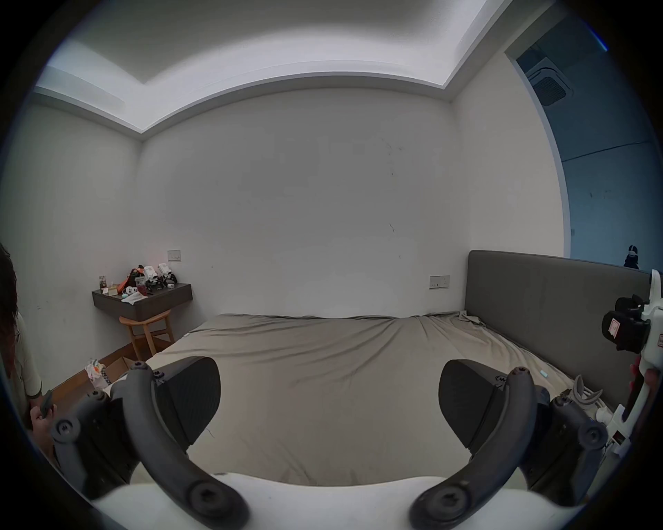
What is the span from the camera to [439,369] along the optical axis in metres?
0.72

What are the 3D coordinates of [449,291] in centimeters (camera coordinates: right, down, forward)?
(93.8, 20.7, 138.0)

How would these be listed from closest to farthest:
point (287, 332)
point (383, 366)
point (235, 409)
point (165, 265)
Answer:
1. point (235, 409)
2. point (383, 366)
3. point (287, 332)
4. point (165, 265)

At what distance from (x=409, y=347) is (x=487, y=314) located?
667mm

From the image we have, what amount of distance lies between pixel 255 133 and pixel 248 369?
1626 millimetres

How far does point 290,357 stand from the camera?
2.861ft

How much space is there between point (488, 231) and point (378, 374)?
1.22m

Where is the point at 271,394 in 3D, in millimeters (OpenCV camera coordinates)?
(-225, 481, 611)

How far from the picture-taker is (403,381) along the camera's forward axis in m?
0.68

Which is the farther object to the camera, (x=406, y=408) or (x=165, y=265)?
(x=165, y=265)

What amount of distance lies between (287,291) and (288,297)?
0.05 meters

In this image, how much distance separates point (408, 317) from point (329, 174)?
3.923 ft

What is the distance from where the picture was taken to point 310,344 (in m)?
1.01

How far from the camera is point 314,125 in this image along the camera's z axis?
1252 millimetres

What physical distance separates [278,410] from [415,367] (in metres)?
0.60

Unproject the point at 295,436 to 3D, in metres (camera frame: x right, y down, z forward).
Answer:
(-0.108, 0.500, 0.427)

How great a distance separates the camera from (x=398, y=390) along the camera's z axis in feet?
2.05

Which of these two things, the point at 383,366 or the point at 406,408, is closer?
the point at 406,408

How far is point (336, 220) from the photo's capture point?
133.8cm

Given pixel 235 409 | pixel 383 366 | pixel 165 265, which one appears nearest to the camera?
pixel 235 409

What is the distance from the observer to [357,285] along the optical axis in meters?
1.39

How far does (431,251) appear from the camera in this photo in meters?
1.35

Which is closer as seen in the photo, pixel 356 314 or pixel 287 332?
pixel 287 332
